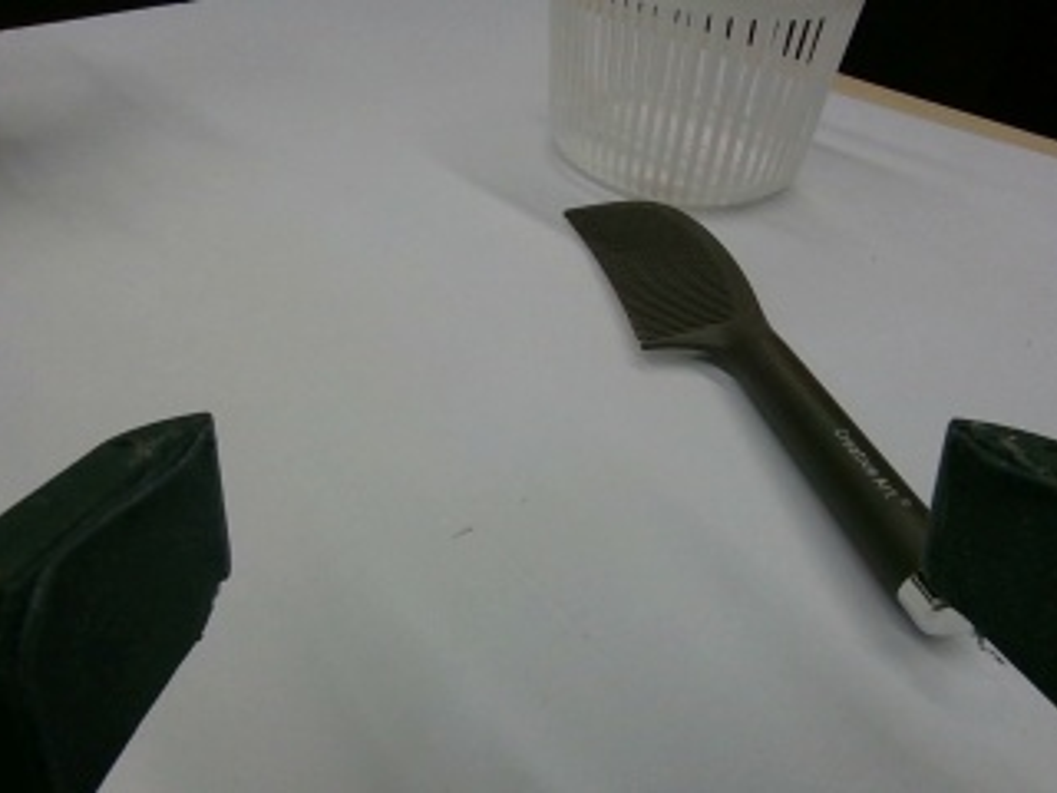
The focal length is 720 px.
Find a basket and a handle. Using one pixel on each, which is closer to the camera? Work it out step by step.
Basket: at (688, 77), depth ≈ 28.1 cm
Handle: at (860, 487), depth ≈ 18.1 cm
Compare the depths: 18.1 < 28.1
Closer: handle
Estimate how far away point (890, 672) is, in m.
0.17
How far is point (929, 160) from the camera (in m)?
0.36
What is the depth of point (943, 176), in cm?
35.1
